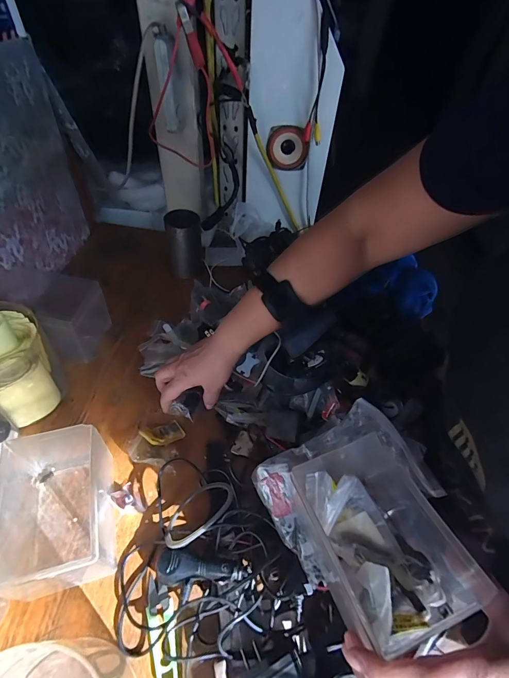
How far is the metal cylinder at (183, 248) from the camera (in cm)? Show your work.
Opposite edges: (181, 209), (186, 279)
Real size ≈ 13.6 cm
Size in the image = √((186 - 181)² + (279 - 209)²) = 70 px
Focal length ≈ 340 px
Distance from the camera = focal length × real size / size in the image = 340 × 13.6 / 70 = 66.1 cm
